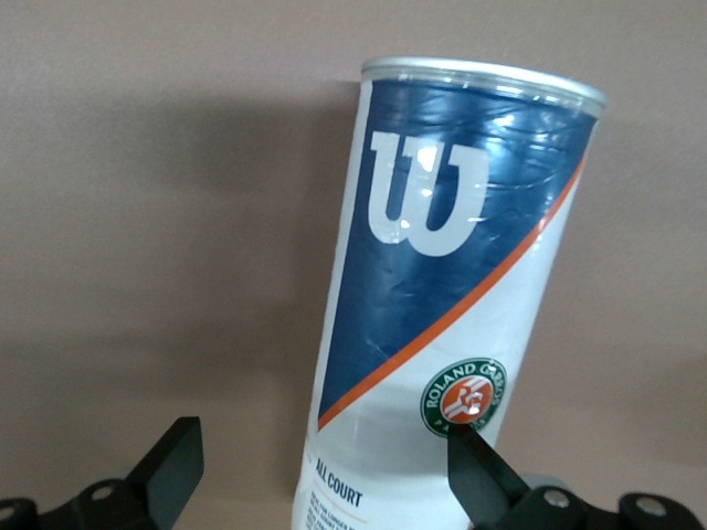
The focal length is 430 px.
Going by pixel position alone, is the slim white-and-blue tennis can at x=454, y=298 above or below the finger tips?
The slim white-and-blue tennis can at x=454, y=298 appears above the finger tips in the shot.
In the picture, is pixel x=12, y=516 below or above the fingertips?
Pixel x=12, y=516 appears below the fingertips in the picture.
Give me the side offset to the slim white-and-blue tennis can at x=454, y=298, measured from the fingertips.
4 centimetres to the right to line up with the slim white-and-blue tennis can at x=454, y=298.
